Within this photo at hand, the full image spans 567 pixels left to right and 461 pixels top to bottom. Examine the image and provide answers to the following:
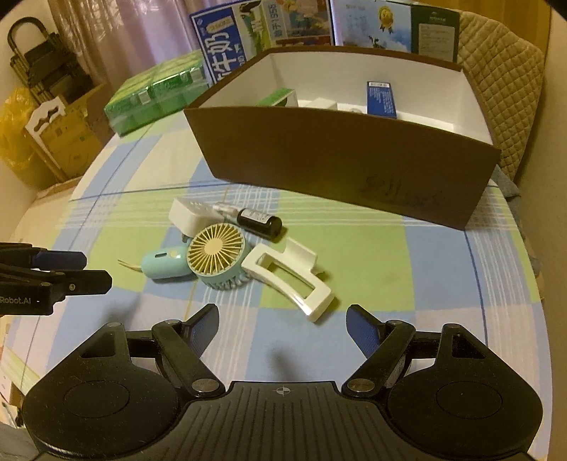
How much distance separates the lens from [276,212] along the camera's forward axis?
1.035ft

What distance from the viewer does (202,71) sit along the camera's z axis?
0.486m

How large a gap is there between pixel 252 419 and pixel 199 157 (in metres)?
0.433

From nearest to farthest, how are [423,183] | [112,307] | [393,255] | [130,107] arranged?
[423,183]
[393,255]
[112,307]
[130,107]

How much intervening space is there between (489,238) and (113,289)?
0.467 meters

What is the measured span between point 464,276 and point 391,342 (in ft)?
0.688

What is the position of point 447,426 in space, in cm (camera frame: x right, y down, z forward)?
(3.4, 3.8, 3.8)

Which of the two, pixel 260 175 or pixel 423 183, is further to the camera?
pixel 260 175

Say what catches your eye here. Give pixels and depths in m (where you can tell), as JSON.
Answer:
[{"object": "cardboard box", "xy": [60, 138]}, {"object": "mint hand fan", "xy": [216, 254], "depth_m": 0.253}, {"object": "white plug adapter", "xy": [187, 212], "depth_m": 0.270}, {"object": "dark small bottle", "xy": [258, 221], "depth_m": 0.280}, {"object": "brown box", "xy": [340, 163], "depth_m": 0.258}]

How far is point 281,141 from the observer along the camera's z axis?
0.264 meters

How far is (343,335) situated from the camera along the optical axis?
0.220 m

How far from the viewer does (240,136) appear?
11.03 inches

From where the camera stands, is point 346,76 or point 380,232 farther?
point 346,76

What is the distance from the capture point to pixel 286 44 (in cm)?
42.0

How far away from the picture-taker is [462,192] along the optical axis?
8.39 inches

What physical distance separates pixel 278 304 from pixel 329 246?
8.1cm

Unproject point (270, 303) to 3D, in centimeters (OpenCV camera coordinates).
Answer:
(-1.1, 5.5, 25.0)

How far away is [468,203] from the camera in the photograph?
0.220m
